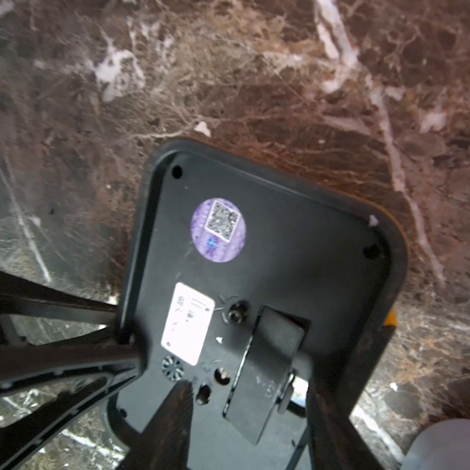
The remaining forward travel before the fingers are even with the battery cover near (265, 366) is 1.1 centimetres.
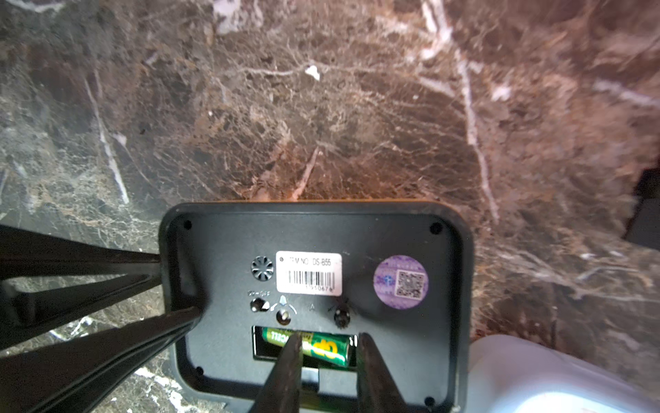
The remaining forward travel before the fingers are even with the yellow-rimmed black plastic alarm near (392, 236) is 2.4 centimetres.
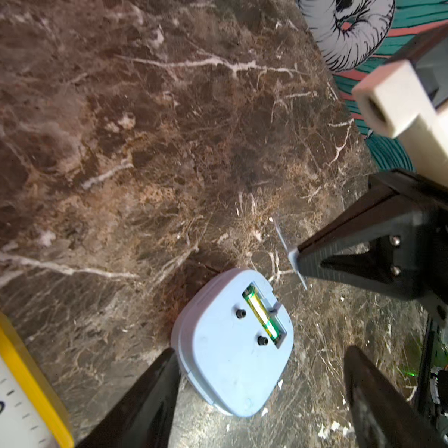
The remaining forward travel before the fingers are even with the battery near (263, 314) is 9.3 centimetres.
